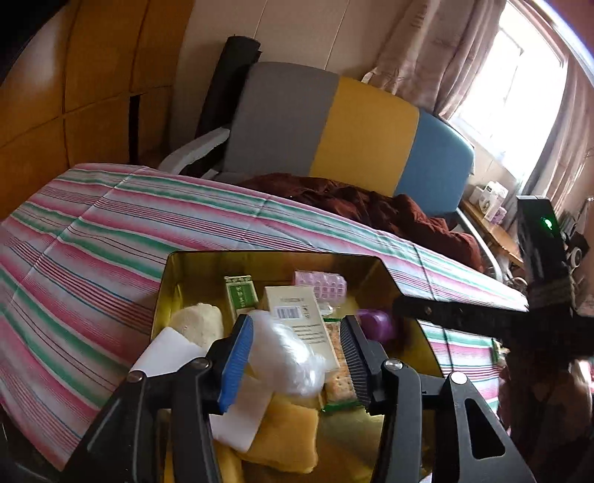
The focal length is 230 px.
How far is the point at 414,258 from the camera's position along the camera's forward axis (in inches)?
17.58

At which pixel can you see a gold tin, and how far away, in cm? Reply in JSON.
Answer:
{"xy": [274, 257], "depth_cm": 27.4}

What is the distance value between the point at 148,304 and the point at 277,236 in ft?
0.735

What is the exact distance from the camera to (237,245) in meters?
0.335

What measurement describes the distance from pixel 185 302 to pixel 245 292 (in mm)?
78

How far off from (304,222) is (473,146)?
1135mm

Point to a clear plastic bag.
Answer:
[283, 356]

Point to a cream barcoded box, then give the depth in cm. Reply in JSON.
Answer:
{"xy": [300, 320], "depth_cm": 20.8}

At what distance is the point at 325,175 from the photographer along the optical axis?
90.5 centimetres

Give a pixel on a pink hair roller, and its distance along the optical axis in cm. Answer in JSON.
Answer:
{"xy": [321, 284], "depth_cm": 27.4}

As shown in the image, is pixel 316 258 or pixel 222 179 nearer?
pixel 316 258

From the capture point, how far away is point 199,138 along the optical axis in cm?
69.0

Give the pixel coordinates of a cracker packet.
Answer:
(337, 379)

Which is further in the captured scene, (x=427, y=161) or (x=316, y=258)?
(x=427, y=161)

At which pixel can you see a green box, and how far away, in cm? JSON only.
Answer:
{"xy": [241, 293], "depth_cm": 23.8}

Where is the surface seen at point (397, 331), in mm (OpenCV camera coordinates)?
(127, 90, 256)

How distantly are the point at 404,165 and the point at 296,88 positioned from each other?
1.840 ft

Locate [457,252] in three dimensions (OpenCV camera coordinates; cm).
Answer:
(48.8, -2.2, 56.3)

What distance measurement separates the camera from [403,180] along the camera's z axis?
2.892 feet

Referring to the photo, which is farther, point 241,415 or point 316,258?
point 316,258

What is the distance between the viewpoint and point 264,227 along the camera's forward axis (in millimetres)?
380

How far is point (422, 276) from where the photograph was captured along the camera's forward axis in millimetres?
407

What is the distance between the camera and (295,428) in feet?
0.470
